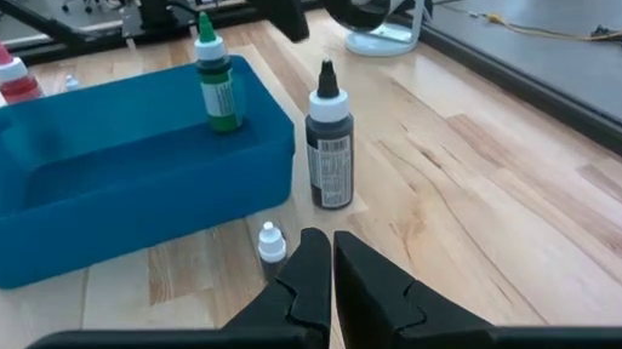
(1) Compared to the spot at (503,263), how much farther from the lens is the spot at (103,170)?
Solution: 111 mm
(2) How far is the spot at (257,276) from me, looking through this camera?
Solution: 275 mm
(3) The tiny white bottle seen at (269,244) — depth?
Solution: 248 mm
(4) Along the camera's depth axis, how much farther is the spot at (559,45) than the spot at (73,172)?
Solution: 2227 mm
